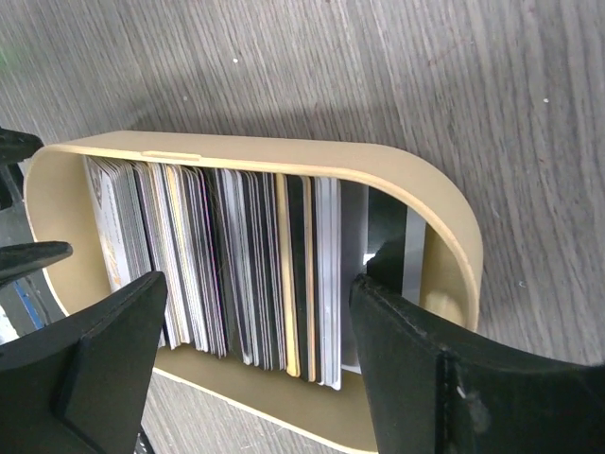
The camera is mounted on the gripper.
<question>Which is further into the scene, the dish located at (444, 227) or the surface at (58, 146)?</question>
<answer>The surface at (58, 146)</answer>
<question>Estimate depth: the surface at (216, 240).</question>
<answer>15.2 cm</answer>
<question>need distance the surface at (58, 146) to the dish located at (444, 227)</question>
<answer>14.5 cm</answer>
<question>The surface at (166, 34) vs the surface at (491, 114), which is nearer the lens?</question>
<answer>The surface at (491, 114)</answer>
<question>From where this photo was taken, how far away is the surface at (289, 223)?</question>
<answer>13.6 cm</answer>
<question>How far does the surface at (101, 326) sit from the surface at (289, 223)?</question>
<answer>6.7 cm</answer>
<question>How far apart, point to point, are the surface at (491, 114) and the surface at (216, 240)?</question>
<answer>9.9 cm</answer>
<question>What's the depth to the surface at (268, 181)?</question>
<answer>13.3 cm</answer>
